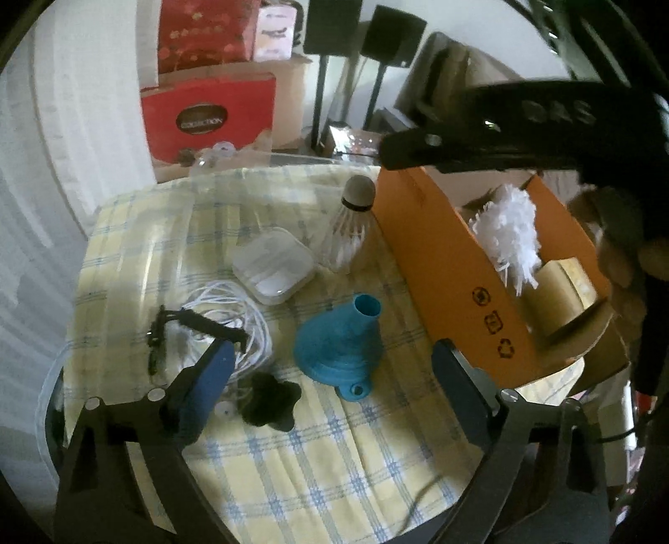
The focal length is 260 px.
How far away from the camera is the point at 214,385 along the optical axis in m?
0.08

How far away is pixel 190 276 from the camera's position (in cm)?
20.3

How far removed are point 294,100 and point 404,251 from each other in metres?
0.54

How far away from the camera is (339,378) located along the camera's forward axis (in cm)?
16.5

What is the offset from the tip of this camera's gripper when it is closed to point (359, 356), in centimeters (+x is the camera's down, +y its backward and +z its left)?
(1.9, -2.5, -1.7)

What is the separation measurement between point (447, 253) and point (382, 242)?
9.7cm

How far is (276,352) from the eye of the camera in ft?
0.59

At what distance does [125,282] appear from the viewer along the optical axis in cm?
18.4

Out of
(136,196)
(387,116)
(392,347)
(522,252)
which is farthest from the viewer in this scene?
(387,116)

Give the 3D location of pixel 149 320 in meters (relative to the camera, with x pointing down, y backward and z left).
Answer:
(0.041, -0.172, 0.152)

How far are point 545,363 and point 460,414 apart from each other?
0.782 feet

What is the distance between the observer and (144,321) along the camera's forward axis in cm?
17.0

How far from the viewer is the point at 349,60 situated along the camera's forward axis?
763 mm

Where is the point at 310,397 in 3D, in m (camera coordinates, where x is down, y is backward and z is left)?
(0.089, -0.166, 0.016)

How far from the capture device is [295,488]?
12.4 centimetres

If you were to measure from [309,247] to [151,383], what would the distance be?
18.5 centimetres

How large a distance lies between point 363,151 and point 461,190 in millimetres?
440

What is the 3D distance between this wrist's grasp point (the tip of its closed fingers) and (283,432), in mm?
79

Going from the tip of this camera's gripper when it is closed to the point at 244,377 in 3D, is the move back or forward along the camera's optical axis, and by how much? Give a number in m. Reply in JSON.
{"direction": "forward", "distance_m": 0.033}

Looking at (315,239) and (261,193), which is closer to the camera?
(315,239)

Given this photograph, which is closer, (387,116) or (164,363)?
(164,363)

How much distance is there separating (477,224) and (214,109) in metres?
0.52

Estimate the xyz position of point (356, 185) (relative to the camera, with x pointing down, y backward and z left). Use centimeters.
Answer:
(-6.6, -19.3, -1.8)

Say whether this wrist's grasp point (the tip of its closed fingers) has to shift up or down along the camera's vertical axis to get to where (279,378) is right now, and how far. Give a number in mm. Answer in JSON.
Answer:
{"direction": "down", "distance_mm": 42}

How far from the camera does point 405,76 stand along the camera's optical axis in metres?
0.85

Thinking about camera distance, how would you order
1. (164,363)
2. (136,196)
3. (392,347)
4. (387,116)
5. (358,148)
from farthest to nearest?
(387,116) → (358,148) → (136,196) → (392,347) → (164,363)
